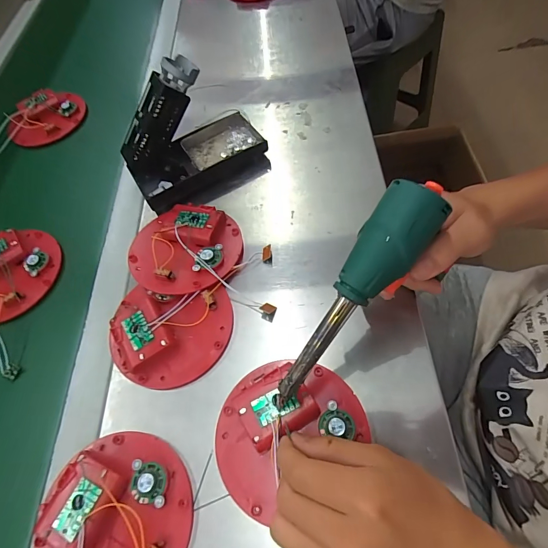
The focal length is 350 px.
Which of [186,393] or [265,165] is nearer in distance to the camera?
[186,393]

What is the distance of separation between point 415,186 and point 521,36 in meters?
2.161

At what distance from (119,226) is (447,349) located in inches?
30.15

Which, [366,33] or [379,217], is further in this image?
[366,33]

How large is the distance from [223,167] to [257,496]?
35.0 cm

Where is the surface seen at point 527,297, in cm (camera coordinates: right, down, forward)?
(30.2, 2.8, 41.1)

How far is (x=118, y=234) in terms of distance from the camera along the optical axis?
33.83 inches

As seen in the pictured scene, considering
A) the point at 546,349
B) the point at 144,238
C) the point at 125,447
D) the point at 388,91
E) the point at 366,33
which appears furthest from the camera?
the point at 388,91

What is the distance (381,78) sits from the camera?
3.496 feet

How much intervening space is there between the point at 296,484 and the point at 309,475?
11 mm

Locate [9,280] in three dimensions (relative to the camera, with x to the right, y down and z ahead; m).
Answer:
(-0.307, 0.008, 0.400)

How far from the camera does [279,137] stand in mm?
464

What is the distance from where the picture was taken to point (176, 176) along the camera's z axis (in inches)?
17.08

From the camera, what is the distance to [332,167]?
43.2cm

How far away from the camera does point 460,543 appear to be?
19.9 cm

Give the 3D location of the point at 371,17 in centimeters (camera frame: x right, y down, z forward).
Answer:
(25.6, -67.3, 90.7)

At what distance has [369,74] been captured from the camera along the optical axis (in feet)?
3.371

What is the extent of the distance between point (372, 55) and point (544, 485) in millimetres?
1044

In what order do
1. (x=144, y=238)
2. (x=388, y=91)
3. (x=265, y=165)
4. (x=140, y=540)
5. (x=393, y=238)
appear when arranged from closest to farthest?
(x=393, y=238), (x=140, y=540), (x=144, y=238), (x=265, y=165), (x=388, y=91)

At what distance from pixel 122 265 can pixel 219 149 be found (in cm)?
55.0

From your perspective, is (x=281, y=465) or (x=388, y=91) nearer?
(x=281, y=465)

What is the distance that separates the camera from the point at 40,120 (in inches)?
21.92

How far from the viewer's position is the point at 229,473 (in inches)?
10.79
